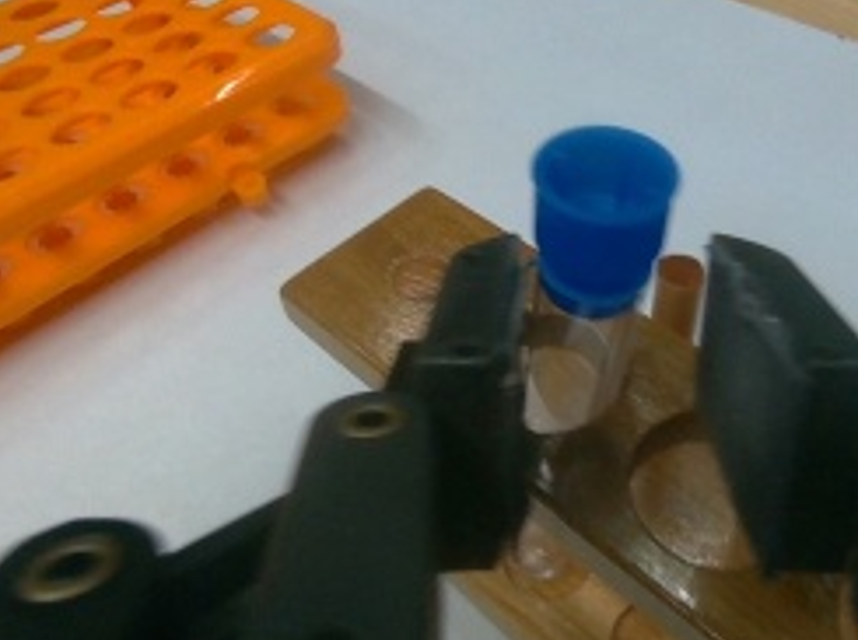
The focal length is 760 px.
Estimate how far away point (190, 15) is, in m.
0.273
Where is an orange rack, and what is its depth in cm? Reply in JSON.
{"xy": [22, 138], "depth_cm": 22.5}
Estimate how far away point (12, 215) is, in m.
0.208
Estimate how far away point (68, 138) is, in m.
0.232
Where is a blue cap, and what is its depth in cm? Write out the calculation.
Pixel: (604, 169)
Edge pixels: (605, 127), (605, 316)
Apparent span = 316 - 127 = 189 px
True span: about 1.9 cm
Distance from the camera = focal length * true span / apparent span = 760 * 1.9 / 189 = 7.6 cm
